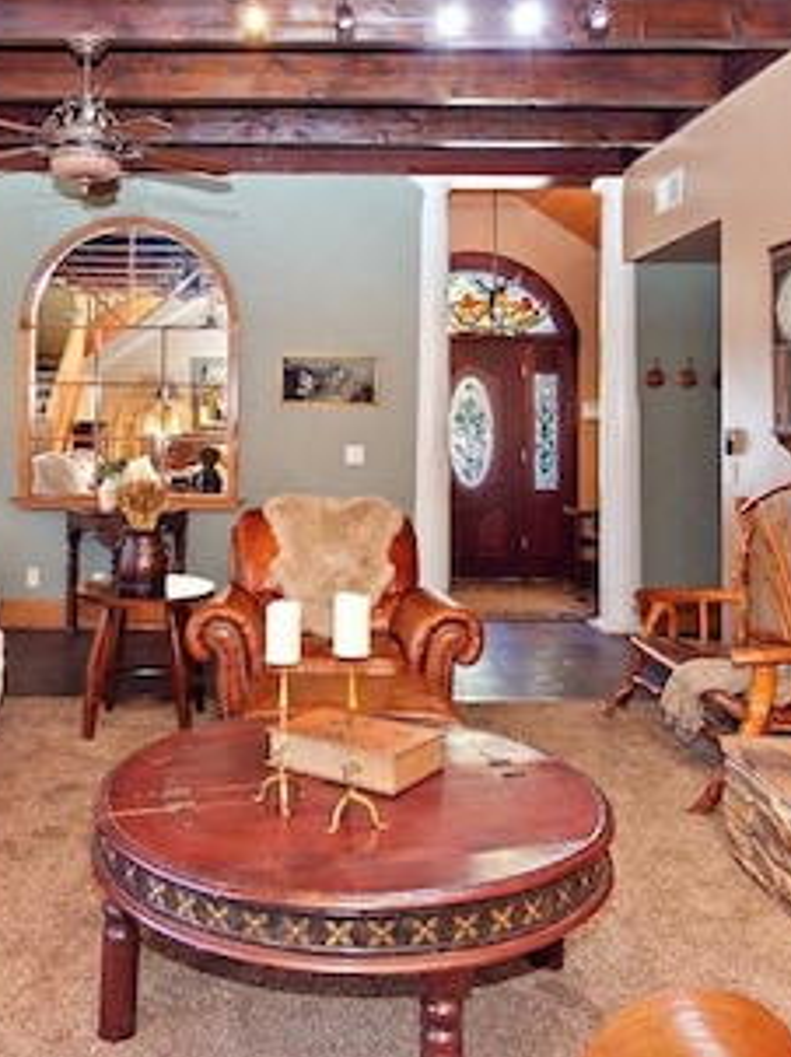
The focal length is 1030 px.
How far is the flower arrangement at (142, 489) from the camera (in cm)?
452.7
